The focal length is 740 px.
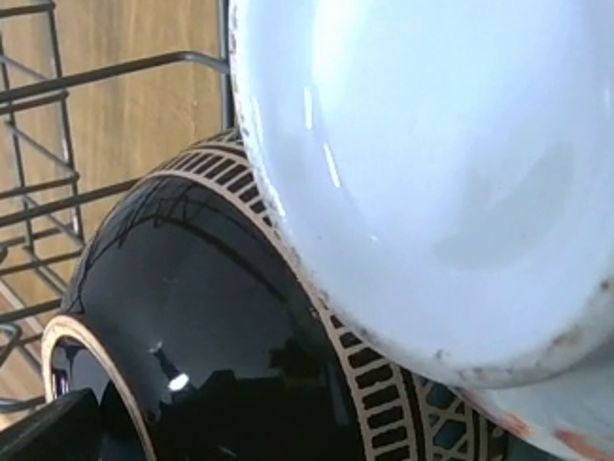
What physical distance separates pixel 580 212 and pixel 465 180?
1.1 centimetres

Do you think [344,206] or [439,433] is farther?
[439,433]

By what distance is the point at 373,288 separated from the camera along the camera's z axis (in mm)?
73

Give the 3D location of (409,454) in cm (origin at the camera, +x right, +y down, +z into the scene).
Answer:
(1.7, 3.8, 12.3)

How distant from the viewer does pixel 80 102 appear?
1.068 feet

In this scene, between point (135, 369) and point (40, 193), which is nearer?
point (135, 369)

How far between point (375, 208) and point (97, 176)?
0.924ft

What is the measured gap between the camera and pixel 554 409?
71 millimetres

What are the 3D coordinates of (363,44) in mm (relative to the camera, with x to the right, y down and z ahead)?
(5, -16, 67)

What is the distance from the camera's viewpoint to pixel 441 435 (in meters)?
0.125

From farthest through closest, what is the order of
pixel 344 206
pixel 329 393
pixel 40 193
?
pixel 40 193
pixel 329 393
pixel 344 206

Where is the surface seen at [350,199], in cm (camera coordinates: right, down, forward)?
(0.4, -0.3, 7.3)

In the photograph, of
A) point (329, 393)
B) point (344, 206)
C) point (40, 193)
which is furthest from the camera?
point (40, 193)

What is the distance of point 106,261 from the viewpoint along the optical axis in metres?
0.141

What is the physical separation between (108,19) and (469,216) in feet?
0.823

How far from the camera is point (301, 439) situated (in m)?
0.118

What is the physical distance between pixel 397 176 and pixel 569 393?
0.085 feet

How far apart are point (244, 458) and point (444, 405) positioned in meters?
0.035

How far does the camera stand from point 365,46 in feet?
0.221

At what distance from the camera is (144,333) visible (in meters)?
0.128

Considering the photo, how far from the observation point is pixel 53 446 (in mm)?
123

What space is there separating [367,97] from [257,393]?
0.214ft

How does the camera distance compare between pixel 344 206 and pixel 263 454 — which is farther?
pixel 263 454
